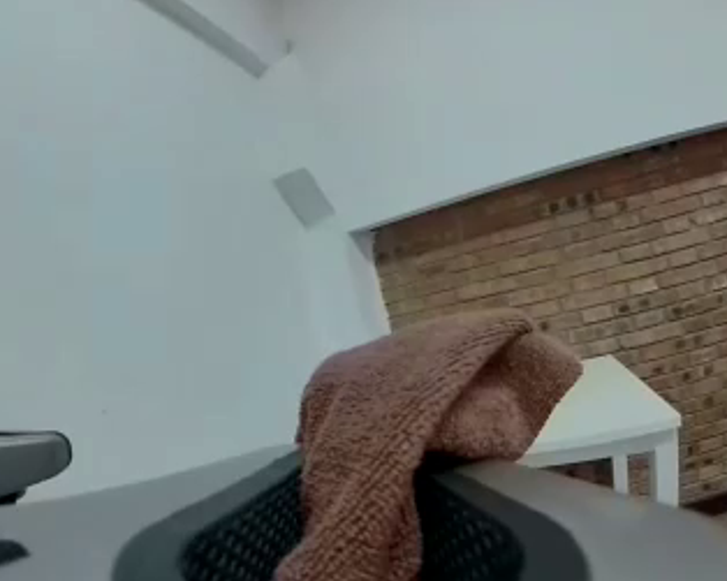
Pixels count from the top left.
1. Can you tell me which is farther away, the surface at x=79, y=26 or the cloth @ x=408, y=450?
the surface at x=79, y=26
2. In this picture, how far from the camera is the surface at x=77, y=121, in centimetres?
61.6cm
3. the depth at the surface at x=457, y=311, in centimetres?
135.2cm
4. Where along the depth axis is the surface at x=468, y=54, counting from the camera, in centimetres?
116.4cm
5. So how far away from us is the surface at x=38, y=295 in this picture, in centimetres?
50.2cm
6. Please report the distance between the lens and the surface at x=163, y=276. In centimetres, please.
77.3cm
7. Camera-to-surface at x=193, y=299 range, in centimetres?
83.9cm
